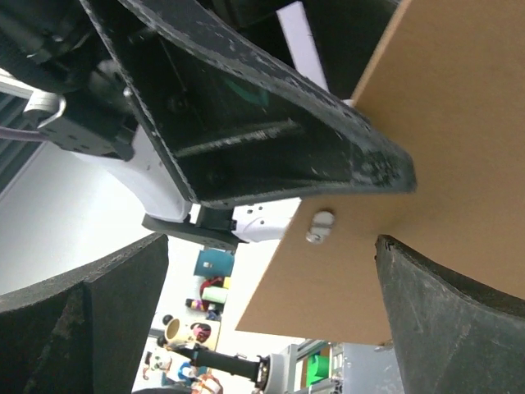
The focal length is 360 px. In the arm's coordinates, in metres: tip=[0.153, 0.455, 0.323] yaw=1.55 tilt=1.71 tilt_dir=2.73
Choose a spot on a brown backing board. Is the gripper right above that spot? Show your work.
Brown backing board: pixel (491, 89)
Where the gripper would land: (298, 248)
Error right in the picture ≈ 0.082 m
Error up in the picture ≈ -0.016 m (measured parallel to the ground, though from here the point appears above the landing spot)
Picture right, in the arm's axes = (cos(yaw), sin(yaw)) = (cos(1.55), sin(1.55)) = (0.021, 1.000)
Picture up, in the arm's axes = (-sin(yaw), cos(yaw)) = (-1.000, 0.021)
Move = error right × picture right + error up × picture up = 0.082 × (0.021, 1.000) + (-0.016) × (-1.000, 0.021) = (0.018, 0.082) m
New position = tip + move = (0.153, 0.455) + (0.018, 0.082) = (0.171, 0.537) m
Distance to move = √(0.018² + 0.082²) = 0.084 m
Lined up (within 0.02 m)? 0.084 ≥ 0.02, so no
